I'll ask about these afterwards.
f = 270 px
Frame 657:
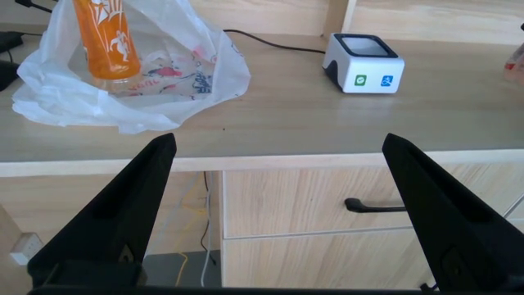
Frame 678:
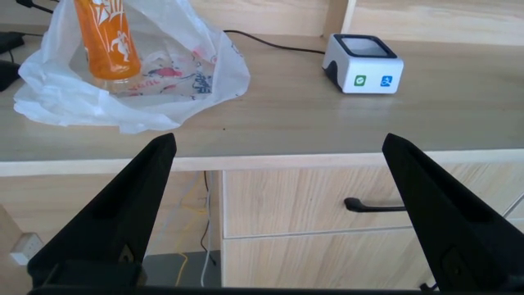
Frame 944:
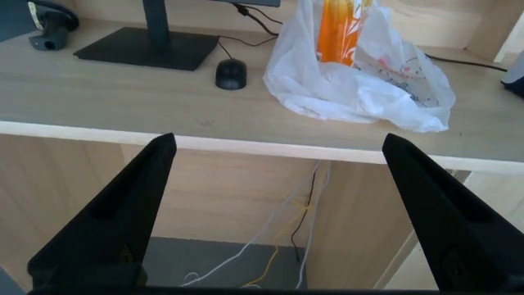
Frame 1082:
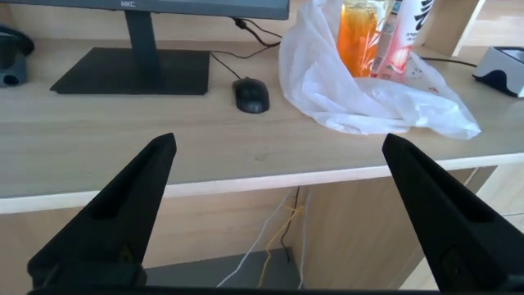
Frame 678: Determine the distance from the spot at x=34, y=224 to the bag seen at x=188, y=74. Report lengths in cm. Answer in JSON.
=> {"result_cm": 98}
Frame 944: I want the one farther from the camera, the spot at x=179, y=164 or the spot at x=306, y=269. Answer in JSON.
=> {"result": "spot at x=306, y=269"}
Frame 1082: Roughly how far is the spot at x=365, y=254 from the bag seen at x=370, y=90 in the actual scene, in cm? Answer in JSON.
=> {"result_cm": 50}
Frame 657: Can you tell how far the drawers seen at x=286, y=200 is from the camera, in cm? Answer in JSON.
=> {"result_cm": 34}
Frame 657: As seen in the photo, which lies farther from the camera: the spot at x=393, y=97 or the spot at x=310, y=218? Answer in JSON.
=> {"result": "spot at x=393, y=97"}
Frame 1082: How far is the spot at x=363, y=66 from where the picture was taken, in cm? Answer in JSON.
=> {"result_cm": 41}
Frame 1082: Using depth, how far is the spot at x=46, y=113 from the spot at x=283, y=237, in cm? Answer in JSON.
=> {"result_cm": 99}
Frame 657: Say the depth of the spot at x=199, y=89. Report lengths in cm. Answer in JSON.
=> {"result_cm": 39}
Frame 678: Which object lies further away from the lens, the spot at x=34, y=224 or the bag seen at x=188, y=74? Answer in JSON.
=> {"result": "spot at x=34, y=224"}
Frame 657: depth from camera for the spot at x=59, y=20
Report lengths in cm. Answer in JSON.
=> {"result_cm": 34}
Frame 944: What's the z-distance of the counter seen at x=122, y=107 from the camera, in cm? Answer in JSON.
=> {"result_cm": 37}
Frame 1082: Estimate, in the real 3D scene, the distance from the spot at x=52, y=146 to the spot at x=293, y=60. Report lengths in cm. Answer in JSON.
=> {"result_cm": 35}
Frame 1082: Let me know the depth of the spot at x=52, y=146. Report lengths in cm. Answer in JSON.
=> {"result_cm": 30}
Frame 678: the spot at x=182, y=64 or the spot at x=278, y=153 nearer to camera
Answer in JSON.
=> {"result": "spot at x=278, y=153"}
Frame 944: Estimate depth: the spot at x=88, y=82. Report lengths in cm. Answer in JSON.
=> {"result_cm": 42}
